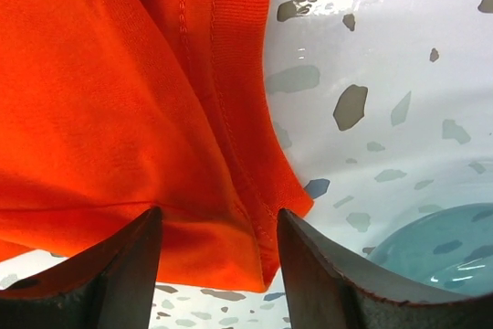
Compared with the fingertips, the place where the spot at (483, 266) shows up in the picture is lower.
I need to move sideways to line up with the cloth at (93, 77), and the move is 3.9 cm left.
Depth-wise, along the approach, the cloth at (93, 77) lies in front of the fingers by 1.3 cm.
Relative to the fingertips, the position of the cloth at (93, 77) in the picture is higher.
